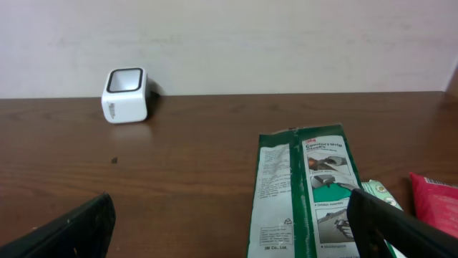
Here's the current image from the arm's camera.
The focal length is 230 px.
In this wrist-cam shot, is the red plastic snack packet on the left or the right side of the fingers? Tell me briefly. Looks like right.
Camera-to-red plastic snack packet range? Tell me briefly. Estimated at 10.5 in.
